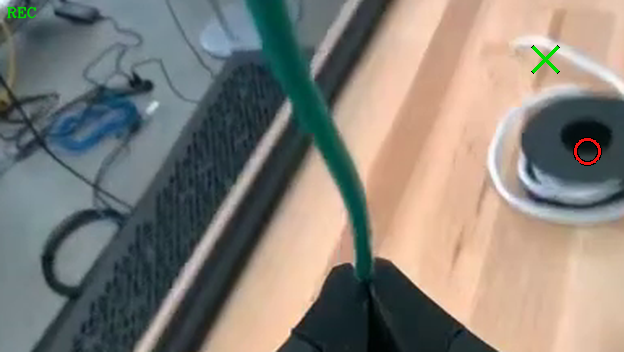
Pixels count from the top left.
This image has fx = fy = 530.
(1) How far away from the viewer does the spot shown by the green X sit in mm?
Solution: 374 millimeters
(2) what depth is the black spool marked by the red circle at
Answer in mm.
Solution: 281 millimeters
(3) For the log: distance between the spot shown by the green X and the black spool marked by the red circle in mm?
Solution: 118 millimeters
